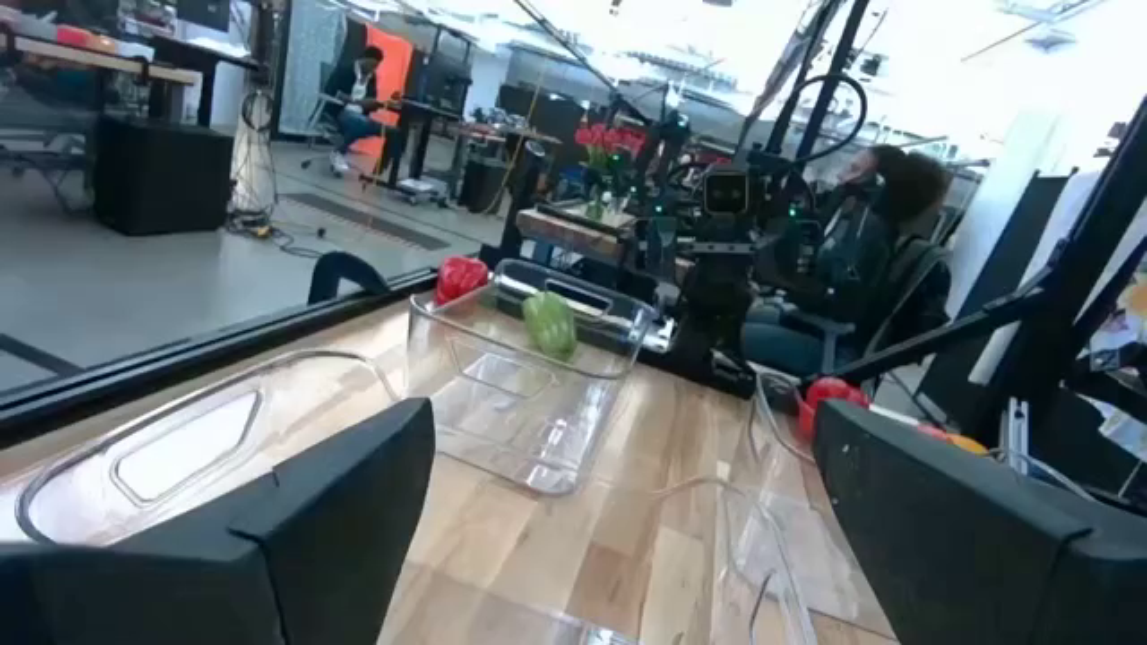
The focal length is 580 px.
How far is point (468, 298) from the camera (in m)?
0.705
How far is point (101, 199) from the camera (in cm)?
295.2
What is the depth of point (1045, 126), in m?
4.074
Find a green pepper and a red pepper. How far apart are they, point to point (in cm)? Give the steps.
Green pepper: pixel (547, 312), depth: about 69.0 cm
Red pepper: pixel (463, 275), depth: about 72.6 cm
Offset across the image: about 11.7 cm
Depth offset = 72.6 - 69.0 = 3.6 cm
Distance = sqrt(offset across the image^2 + depth offset^2) = sqrt(11.7^2 + 3.6^2) = 12.2 cm
